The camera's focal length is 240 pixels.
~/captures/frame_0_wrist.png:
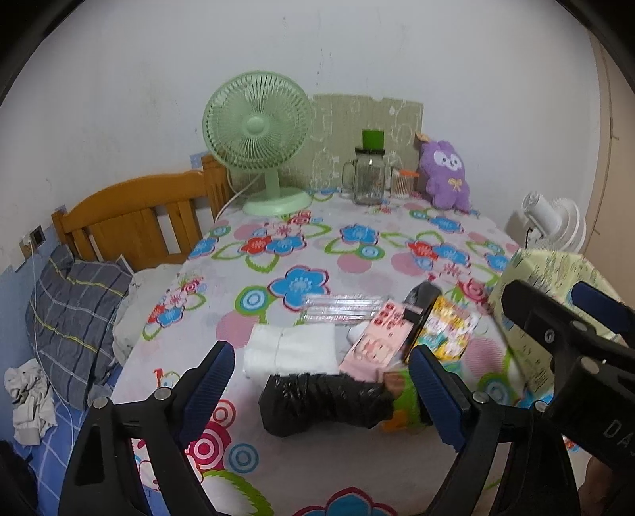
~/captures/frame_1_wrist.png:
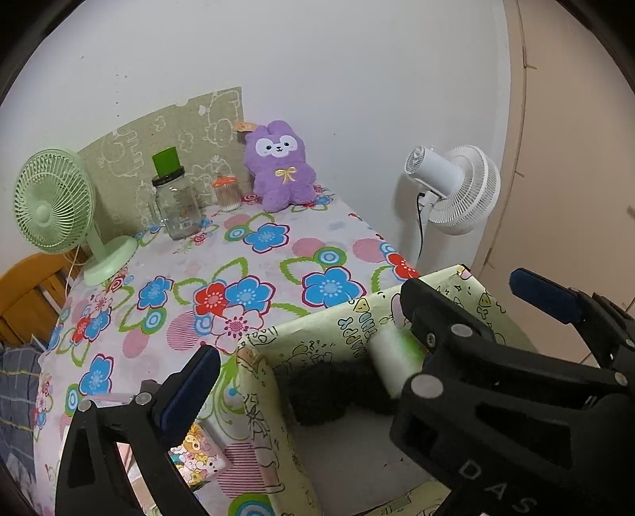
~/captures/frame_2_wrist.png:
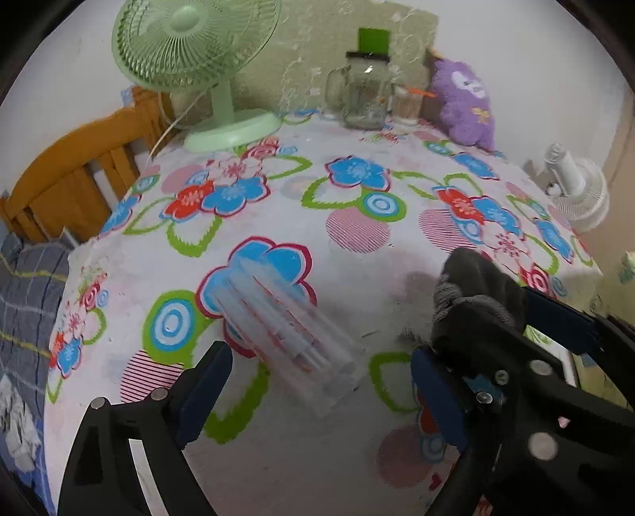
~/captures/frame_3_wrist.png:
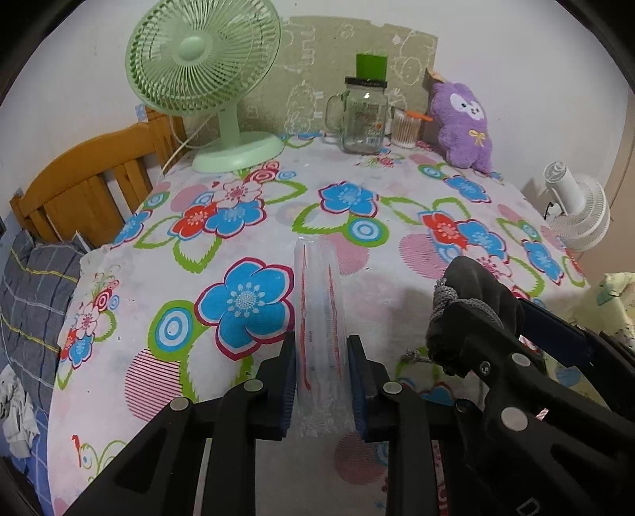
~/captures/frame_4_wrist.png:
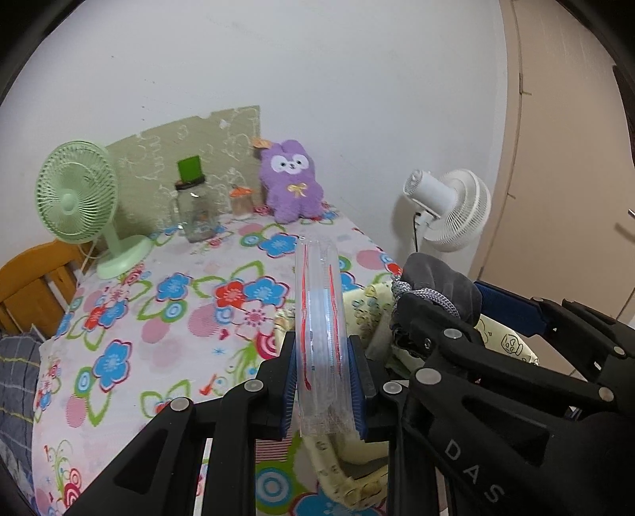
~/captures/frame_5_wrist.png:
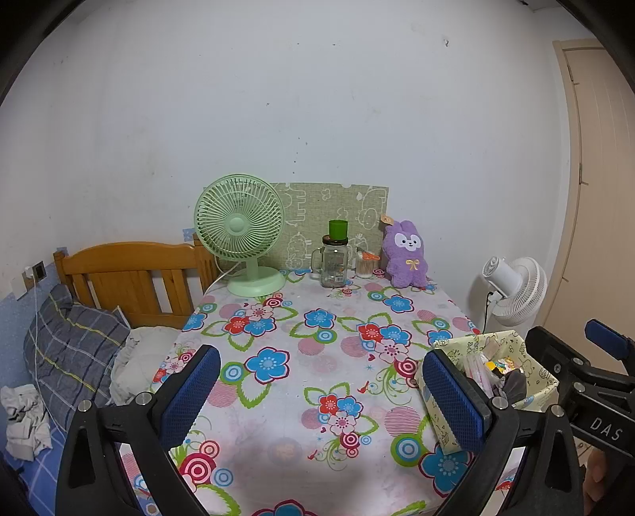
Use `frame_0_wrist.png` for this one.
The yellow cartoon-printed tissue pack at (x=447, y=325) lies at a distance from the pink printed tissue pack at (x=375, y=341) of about 0.071 m.
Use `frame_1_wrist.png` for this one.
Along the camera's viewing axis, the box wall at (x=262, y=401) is 0.130 m out.
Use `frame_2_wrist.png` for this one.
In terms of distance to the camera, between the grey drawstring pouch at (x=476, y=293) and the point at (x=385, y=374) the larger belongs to the point at (x=385, y=374).
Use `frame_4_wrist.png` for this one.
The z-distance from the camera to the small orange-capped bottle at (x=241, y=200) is 0.536 m.
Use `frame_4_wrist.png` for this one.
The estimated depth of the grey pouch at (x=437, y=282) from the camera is 0.129 m.
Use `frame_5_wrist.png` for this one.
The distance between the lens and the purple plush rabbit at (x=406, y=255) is 0.696 m.
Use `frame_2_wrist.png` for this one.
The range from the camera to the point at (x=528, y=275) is 0.172 m.
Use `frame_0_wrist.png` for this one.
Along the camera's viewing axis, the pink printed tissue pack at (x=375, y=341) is 0.220 m out.
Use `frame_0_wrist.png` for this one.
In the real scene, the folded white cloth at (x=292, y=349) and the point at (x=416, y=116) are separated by 0.687 m, point to point.
